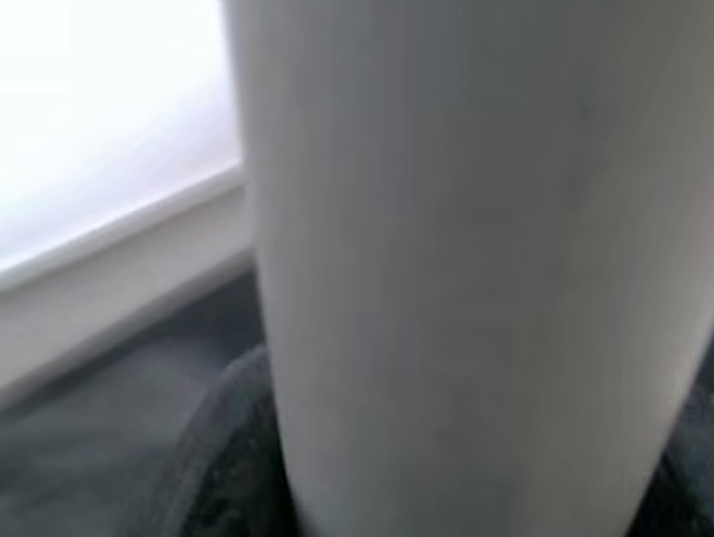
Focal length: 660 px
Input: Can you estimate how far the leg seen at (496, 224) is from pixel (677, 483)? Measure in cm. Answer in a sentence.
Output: From pixel (677, 483) to the leg seen at (496, 224) it is 3.5 cm.
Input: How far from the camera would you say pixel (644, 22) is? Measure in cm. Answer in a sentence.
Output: In this image, the depth of pixel (644, 22) is roughly 3.7 cm.
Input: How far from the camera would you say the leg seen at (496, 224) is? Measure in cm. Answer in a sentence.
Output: In this image, the depth of the leg seen at (496, 224) is roughly 4.4 cm.
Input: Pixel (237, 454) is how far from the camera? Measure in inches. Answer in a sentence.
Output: From the lens, pixel (237, 454) is about 2.5 in away.
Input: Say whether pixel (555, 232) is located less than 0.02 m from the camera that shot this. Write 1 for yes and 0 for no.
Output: 0
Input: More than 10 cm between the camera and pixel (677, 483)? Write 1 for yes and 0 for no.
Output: 0
